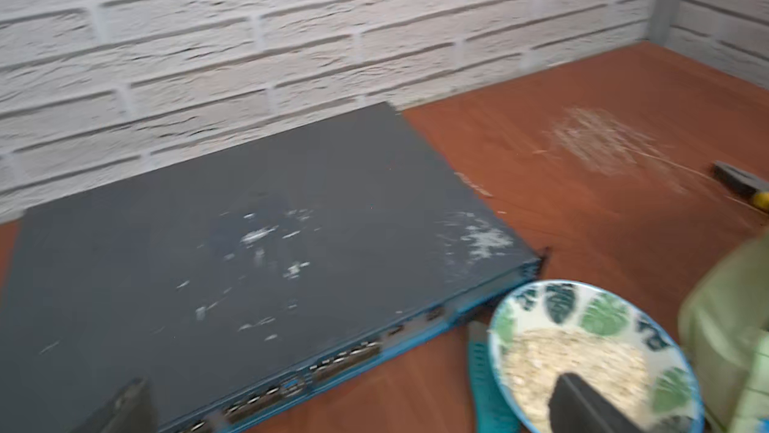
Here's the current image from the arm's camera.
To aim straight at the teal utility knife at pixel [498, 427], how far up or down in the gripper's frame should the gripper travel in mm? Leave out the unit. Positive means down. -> +196
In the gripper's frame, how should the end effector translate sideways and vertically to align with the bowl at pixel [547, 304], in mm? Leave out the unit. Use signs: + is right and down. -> +146, +150
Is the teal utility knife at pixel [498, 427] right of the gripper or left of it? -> right
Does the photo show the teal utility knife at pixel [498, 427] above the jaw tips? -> no
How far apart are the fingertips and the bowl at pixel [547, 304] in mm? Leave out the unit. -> 271
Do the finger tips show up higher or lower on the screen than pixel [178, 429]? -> higher
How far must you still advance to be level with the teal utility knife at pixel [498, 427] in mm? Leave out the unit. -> 113
